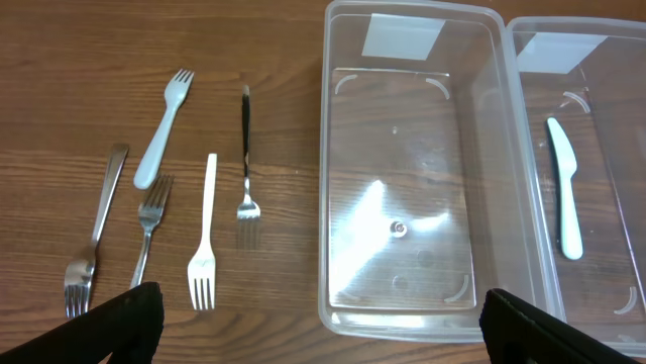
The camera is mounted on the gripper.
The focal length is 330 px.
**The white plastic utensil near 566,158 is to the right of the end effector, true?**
Yes.

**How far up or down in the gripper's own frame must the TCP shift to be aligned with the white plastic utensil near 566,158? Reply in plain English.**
For the arm to point straight at the white plastic utensil near 566,158, its up/down shift in the gripper's own frame is 7.3 centimeters down.

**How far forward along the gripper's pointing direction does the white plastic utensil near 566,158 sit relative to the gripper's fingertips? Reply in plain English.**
In the gripper's forward direction, the gap from the tips to the white plastic utensil near 566,158 measures 29.4 centimeters.

